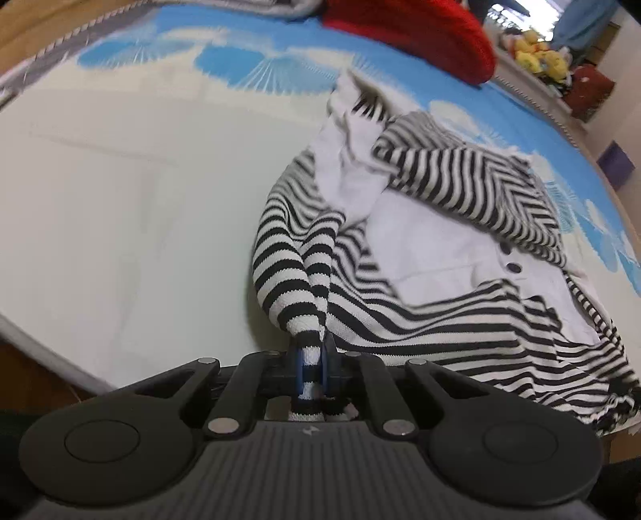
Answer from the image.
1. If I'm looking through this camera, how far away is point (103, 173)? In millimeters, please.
roughly 241 millimeters
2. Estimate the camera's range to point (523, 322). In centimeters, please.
roughly 24.8 centimeters
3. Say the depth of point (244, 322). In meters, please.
roughly 0.212 meters
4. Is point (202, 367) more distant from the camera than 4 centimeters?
yes
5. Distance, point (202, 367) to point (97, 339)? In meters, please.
roughly 0.152 meters
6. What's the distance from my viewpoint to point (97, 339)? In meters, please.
roughly 0.174 meters
